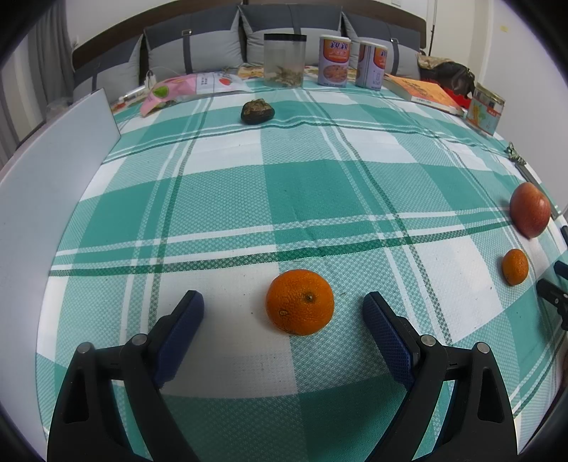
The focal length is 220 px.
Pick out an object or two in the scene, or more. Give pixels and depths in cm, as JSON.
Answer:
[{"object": "large mandarin", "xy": [300, 302], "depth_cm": 9.4}]

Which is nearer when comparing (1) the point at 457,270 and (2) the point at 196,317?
(2) the point at 196,317

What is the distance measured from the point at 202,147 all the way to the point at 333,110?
19.5 cm

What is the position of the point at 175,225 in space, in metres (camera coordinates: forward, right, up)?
(0.148, -0.077, 0.007)

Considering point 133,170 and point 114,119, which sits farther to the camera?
point 114,119

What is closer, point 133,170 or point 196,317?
point 196,317

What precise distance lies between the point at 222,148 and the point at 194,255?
0.422 ft

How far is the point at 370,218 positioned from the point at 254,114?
0.184 m

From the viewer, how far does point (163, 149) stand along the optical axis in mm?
220

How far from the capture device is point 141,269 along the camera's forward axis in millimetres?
125

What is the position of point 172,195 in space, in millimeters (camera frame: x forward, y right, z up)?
(168, -92, 33)

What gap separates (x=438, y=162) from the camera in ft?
0.679

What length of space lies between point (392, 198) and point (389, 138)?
0.120 m

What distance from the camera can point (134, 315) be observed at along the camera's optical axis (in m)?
0.106

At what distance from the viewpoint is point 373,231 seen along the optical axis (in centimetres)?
14.2

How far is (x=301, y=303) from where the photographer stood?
9.4 cm

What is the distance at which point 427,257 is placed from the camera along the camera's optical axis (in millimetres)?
129

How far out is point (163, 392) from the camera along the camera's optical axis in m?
0.081
